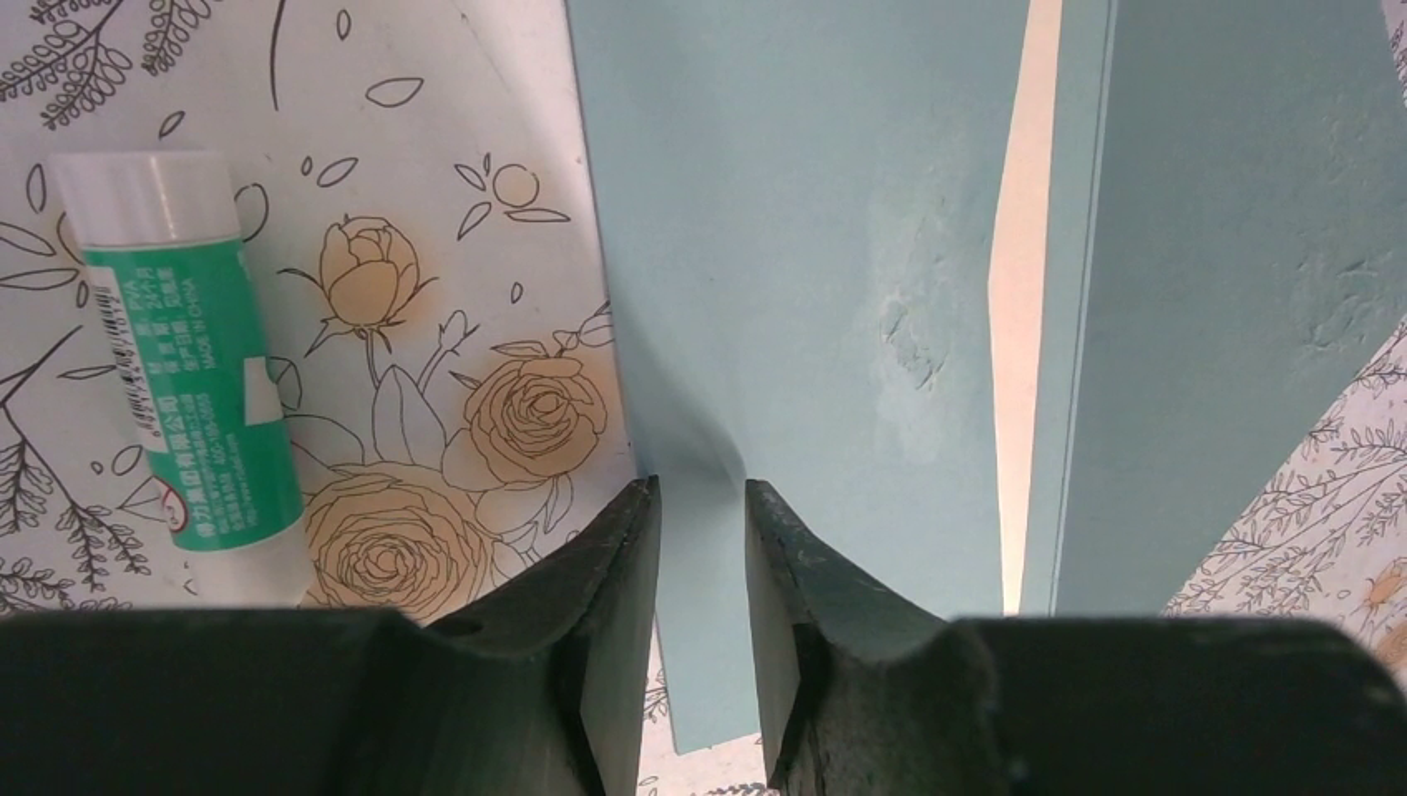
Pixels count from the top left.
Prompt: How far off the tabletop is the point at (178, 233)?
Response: 0.017m.

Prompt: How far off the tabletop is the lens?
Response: 0.134m.

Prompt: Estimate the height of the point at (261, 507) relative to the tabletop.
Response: 0.017m.

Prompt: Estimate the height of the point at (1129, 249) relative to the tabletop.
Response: 0.000m.

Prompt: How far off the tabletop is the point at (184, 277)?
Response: 0.019m.

